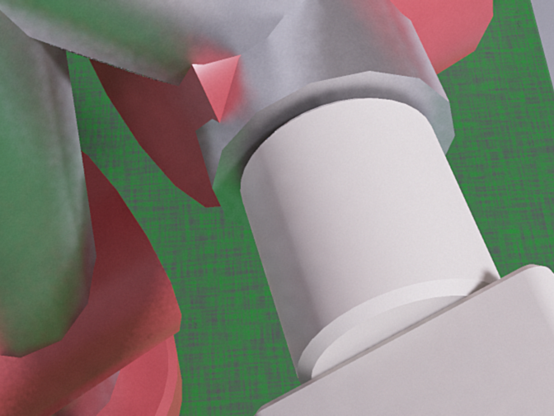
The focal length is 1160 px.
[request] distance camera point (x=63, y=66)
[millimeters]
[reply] 328
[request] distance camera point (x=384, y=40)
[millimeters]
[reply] 328
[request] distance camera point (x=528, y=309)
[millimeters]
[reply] 276
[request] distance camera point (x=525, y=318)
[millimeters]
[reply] 275
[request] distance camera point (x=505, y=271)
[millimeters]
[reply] 610
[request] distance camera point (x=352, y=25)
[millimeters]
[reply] 326
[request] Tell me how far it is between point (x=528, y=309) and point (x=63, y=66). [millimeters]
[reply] 146
